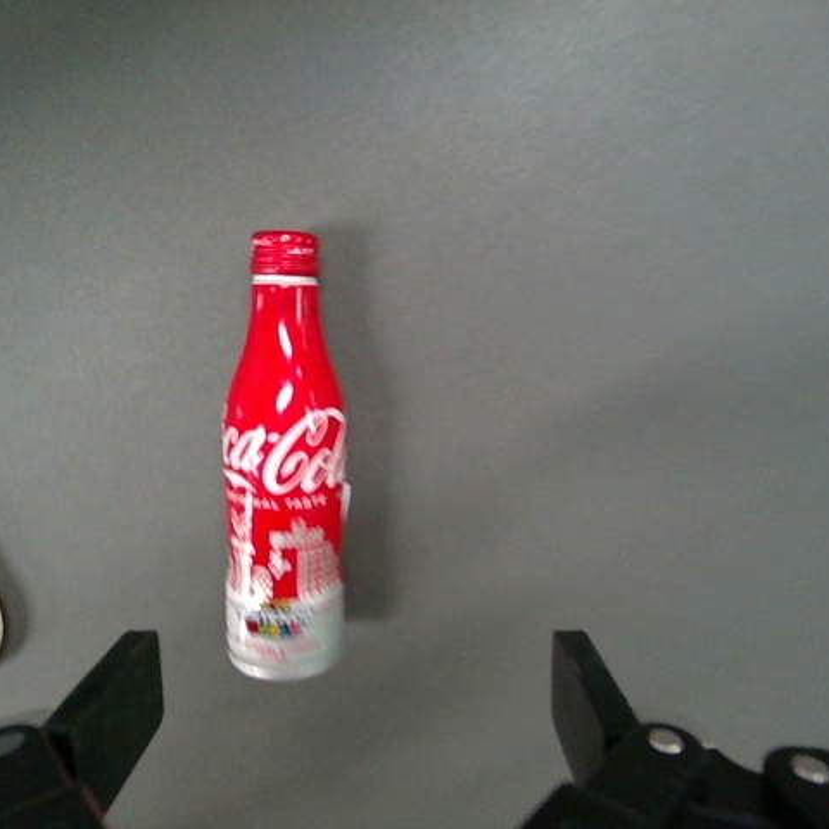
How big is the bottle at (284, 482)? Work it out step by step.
Real span ~ 18.3 cm
Opposite edges: (278, 230), (290, 677)
Span in pixels = sqrt((290 - 278)**2 + (677 - 230)**2) = 447 px
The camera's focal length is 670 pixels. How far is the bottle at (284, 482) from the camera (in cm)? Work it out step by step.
Distance = focal length * real span / span in pixels = 670 * 18.3 / 447 = 27.4 cm
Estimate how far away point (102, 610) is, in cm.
32.9
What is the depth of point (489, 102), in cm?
27.9
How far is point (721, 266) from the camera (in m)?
0.284
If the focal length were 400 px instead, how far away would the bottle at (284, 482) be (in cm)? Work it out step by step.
Distance = focal length * real span / span in pixels = 400 * 18.3 / 447 = 16.4 cm
